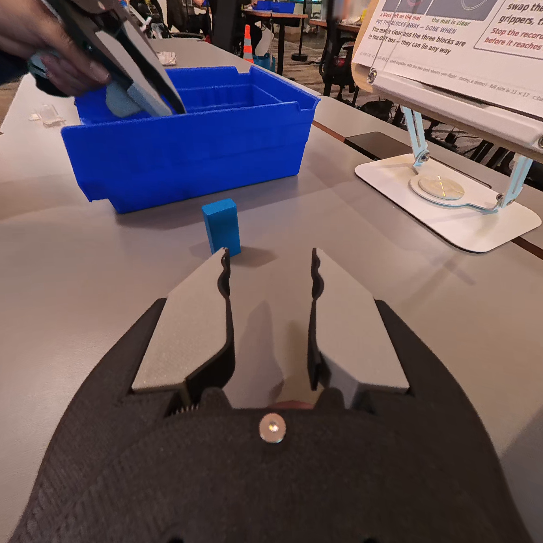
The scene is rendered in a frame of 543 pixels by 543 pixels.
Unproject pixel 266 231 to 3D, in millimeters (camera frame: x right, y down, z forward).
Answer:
(-6, -49, 279)

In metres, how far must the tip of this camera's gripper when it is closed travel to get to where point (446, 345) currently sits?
0.17

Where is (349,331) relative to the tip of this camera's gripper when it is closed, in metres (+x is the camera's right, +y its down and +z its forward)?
(0.027, 0.035, -0.075)

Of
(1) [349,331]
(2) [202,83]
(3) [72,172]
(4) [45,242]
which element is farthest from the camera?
(2) [202,83]

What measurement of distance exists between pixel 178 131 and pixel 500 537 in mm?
313

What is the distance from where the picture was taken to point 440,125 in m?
2.61

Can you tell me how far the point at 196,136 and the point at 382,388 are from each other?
288 millimetres

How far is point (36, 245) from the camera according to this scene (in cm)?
24.9

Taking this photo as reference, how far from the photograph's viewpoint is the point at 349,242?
0.27m

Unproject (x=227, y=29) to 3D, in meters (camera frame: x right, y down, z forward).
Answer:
(-0.325, -1.788, 1.682)

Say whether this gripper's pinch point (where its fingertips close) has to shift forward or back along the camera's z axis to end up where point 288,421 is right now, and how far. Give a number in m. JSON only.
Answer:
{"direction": "back", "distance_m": 0.102}

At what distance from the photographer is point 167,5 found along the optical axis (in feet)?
13.03

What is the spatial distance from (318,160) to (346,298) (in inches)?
14.94

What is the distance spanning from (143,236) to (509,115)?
1.180ft

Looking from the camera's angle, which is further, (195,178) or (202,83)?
(202,83)

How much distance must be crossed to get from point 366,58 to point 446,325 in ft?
1.08

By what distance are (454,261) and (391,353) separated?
0.845ft

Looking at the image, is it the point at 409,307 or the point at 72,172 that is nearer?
the point at 409,307

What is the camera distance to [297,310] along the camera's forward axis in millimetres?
211

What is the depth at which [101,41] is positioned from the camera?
21.2cm

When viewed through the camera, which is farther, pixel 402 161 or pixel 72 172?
pixel 402 161

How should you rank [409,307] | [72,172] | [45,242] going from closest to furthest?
[409,307] < [45,242] < [72,172]

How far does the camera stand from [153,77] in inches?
10.79

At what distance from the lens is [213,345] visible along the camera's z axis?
7.2 cm

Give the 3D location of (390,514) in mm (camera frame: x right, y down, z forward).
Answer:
(20, 41, 39)

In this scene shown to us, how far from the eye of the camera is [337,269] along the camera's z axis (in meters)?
0.11

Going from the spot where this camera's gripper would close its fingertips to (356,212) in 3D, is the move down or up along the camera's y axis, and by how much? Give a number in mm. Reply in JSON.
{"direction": "up", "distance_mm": 66}
